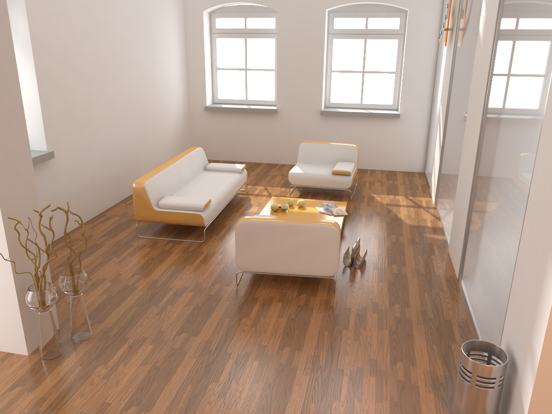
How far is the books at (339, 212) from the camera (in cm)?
583.0
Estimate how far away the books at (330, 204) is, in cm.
612.6
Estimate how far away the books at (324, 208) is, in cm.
597.3
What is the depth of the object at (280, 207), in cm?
590.6
